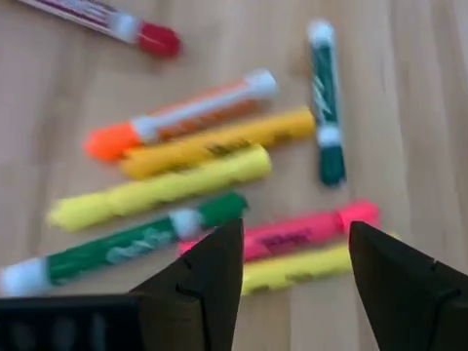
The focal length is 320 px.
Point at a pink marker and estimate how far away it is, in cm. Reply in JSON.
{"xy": [289, 232], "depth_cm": 18.8}
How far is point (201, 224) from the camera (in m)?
0.18
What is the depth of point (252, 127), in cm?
20.1
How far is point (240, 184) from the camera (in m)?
0.20
